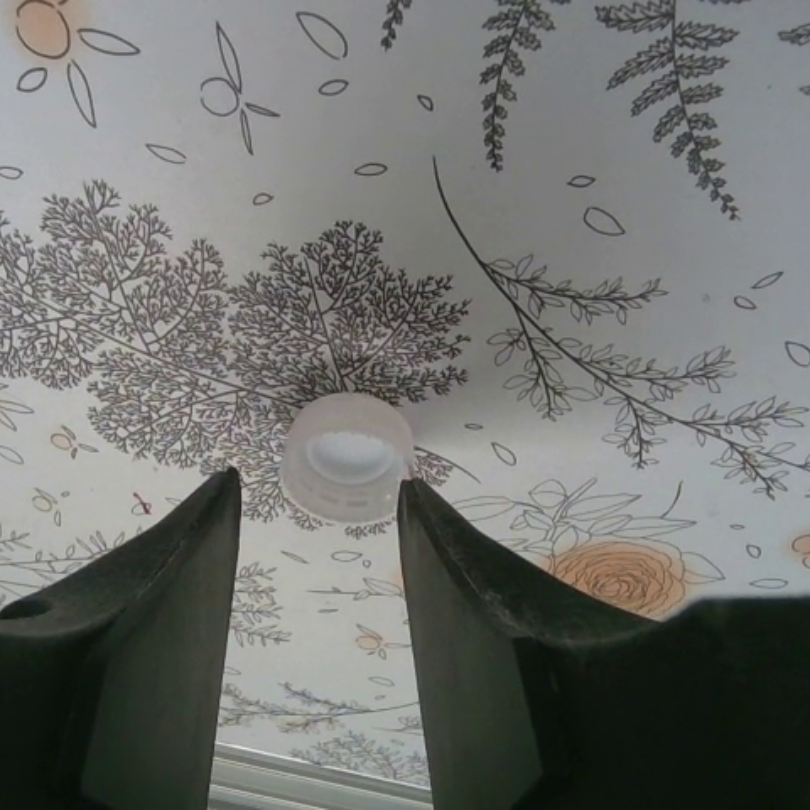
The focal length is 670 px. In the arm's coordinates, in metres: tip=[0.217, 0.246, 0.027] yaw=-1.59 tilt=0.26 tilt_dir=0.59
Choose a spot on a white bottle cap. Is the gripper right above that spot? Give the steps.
White bottle cap: at (346, 456)
Going straight down, the gripper lands at: (321, 470)
Offset right in the picture ≈ 0.006 m
Offset up in the picture ≈ 0.003 m
Picture right, in the arm's axes = (cos(yaw), sin(yaw)) = (cos(-1.59), sin(-1.59)) = (-0.019, -1.000)
Picture up, in the arm's axes = (-sin(yaw), cos(yaw)) = (1.000, -0.019)
Move = offset right × picture right + offset up × picture up = 0.006 × (-0.019, -1.000) + 0.003 × (1.000, -0.019) = (0.003, -0.006) m
Target = tip + move = (0.217, 0.246) + (0.003, -0.006) = (0.220, 0.240) m
Length of the move = √(0.003² + (-0.006)²) = 0.007 m
Lined up (within 0.02 m)? 0.007 < 0.02, so yes
